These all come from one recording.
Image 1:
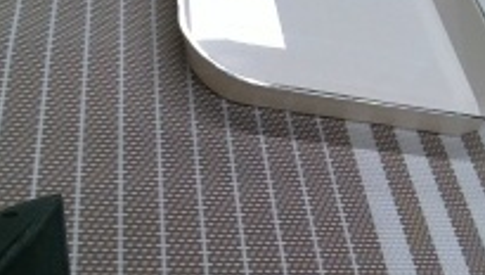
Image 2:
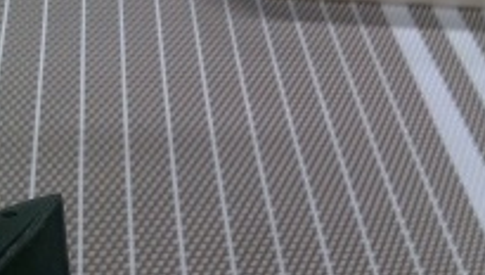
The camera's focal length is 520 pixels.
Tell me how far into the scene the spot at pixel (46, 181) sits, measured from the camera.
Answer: 137 millimeters.
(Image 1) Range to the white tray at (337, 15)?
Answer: 252 millimeters.
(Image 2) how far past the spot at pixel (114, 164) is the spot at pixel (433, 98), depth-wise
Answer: 38 millimeters.
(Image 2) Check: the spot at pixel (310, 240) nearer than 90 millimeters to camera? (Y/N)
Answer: N.
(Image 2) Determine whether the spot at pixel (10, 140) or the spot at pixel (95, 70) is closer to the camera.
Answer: The spot at pixel (10, 140).
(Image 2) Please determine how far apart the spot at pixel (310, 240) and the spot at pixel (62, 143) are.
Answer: 75 millimeters.
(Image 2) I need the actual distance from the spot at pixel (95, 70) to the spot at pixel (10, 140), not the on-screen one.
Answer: 36 millimeters.
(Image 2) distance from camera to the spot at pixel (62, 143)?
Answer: 146 millimeters.
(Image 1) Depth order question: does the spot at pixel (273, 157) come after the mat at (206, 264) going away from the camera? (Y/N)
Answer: Y.
